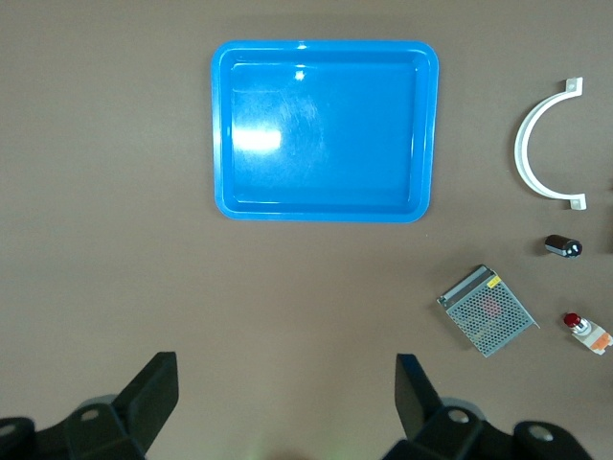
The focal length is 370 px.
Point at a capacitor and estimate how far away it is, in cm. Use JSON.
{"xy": [569, 248], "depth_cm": 56.0}
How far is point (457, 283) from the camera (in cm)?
62.5
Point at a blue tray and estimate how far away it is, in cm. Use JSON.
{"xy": [324, 124], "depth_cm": 58.3}
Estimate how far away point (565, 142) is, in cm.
57.7
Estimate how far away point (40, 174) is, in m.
0.612
